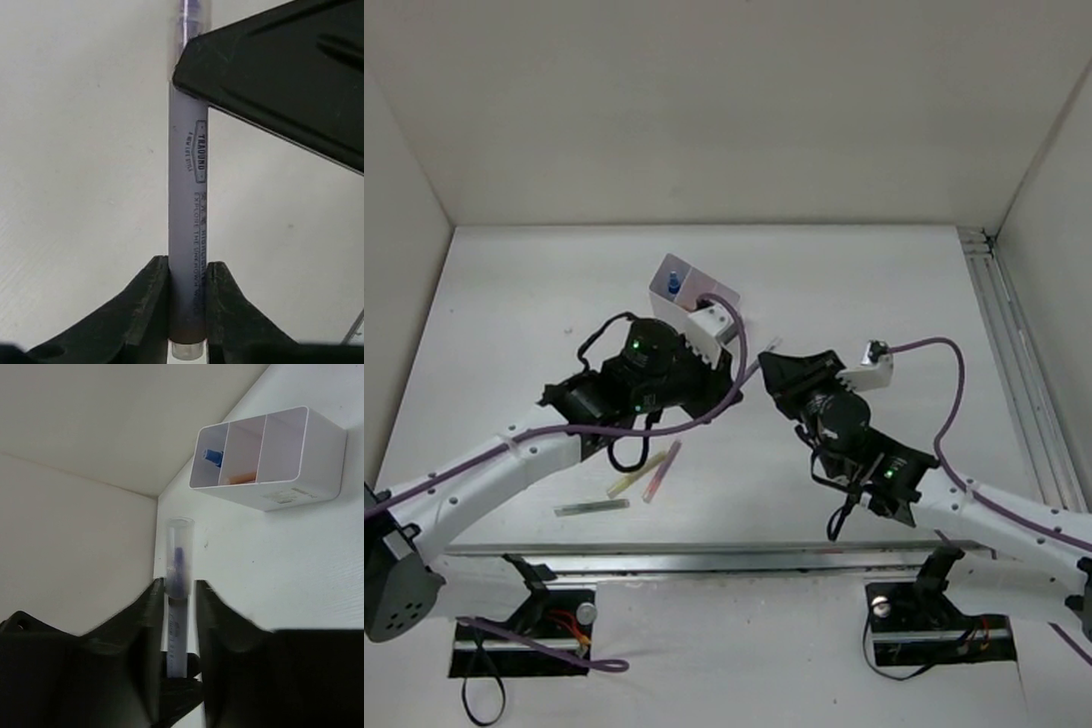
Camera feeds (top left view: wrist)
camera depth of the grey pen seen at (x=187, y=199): 13 cm
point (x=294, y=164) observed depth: 39 cm
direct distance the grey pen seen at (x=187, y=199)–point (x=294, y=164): 28 cm
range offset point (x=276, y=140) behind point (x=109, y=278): 6 cm
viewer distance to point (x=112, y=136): 37 cm
